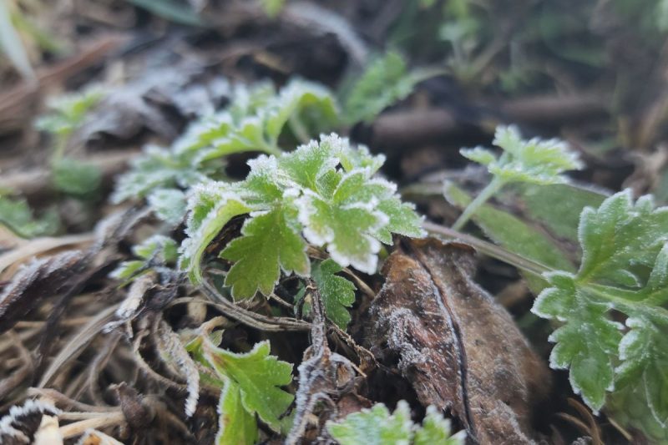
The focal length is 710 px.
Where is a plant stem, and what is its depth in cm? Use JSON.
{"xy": [489, 250], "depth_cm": 14.3}
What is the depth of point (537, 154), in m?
0.140
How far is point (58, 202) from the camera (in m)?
0.179
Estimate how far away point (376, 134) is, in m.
0.188
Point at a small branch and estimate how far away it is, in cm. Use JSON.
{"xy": [250, 315], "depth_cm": 12.8}
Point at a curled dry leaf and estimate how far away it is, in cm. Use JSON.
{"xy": [456, 342], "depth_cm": 12.6}
